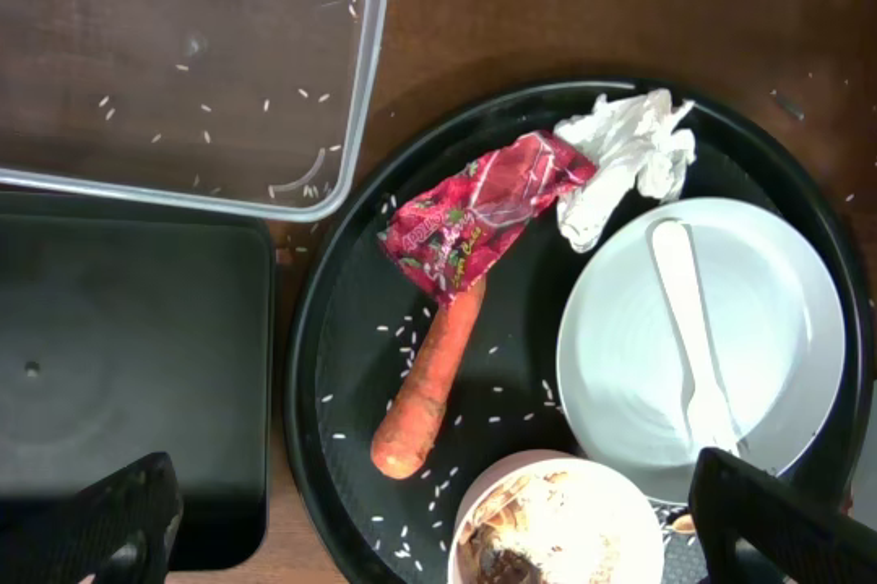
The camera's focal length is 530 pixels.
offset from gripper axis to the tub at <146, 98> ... left by 16 cm, up by 4 cm
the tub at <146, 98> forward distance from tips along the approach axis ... 24 cm
